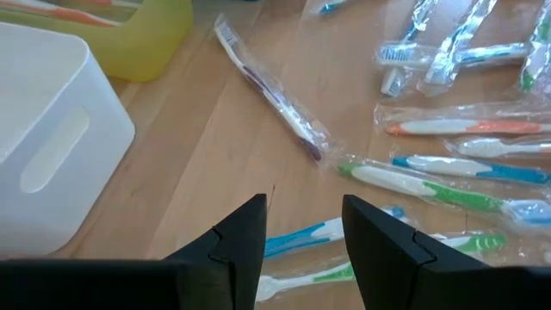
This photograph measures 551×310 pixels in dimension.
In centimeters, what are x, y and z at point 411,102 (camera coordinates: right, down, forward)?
(12.0, -5.0, 24.8)

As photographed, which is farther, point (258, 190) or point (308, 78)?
point (308, 78)

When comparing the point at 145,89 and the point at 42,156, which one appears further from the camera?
the point at 145,89

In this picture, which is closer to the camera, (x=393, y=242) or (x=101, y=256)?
(x=393, y=242)

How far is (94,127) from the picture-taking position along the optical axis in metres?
0.190

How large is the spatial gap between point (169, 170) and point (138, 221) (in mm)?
45

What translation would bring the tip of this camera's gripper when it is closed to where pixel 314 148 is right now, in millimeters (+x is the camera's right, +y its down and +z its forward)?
(19, -26, 111)

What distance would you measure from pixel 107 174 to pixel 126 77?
0.104m

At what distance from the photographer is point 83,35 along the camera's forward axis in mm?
222

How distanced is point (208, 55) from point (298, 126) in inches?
5.25

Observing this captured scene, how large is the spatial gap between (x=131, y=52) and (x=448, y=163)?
0.897 ft

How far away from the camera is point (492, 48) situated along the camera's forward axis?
26.3cm

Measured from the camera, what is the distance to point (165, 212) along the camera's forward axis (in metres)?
0.207

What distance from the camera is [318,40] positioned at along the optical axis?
11.59 inches

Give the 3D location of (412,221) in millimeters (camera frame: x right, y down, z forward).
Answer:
(95, 45, 196)

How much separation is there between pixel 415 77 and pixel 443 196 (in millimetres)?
116

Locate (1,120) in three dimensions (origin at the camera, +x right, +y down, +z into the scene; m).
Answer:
(-0.251, -0.033, 0.251)

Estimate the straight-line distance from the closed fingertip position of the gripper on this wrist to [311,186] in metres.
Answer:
0.105

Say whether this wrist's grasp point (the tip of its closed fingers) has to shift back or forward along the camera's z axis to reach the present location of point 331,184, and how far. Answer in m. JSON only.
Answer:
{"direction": "forward", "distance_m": 0.104}

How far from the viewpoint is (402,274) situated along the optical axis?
0.209 ft

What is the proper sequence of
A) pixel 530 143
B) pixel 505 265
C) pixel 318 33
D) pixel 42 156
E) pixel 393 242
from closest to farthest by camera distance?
pixel 393 242 < pixel 42 156 < pixel 505 265 < pixel 530 143 < pixel 318 33

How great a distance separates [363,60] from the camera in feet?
0.909

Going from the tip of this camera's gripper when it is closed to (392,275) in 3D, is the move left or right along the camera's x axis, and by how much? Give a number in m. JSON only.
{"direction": "right", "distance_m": 0.018}

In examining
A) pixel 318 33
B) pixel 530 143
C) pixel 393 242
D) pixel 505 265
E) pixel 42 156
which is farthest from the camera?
pixel 318 33

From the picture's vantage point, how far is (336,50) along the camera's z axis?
0.285 meters

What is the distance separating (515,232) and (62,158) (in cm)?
29.6

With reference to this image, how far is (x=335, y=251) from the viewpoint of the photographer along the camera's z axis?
0.184 metres
